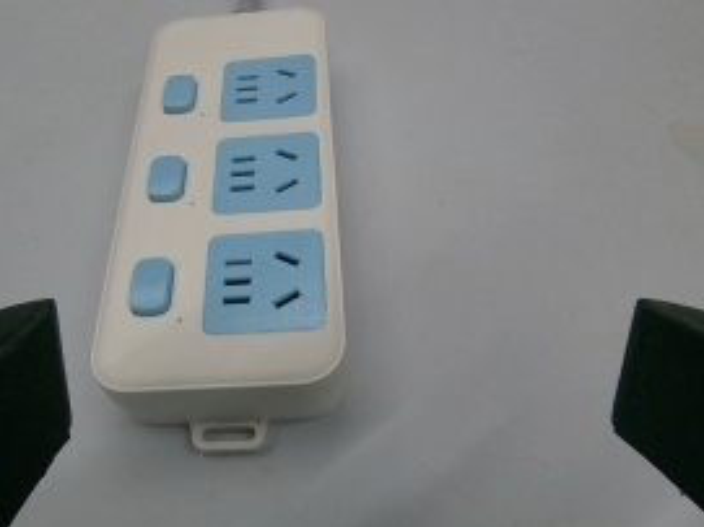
How much is the width of the small blue switch located at column 151, row 279?
A) 49 mm B) 24 mm C) 12 mm
Answer:
C
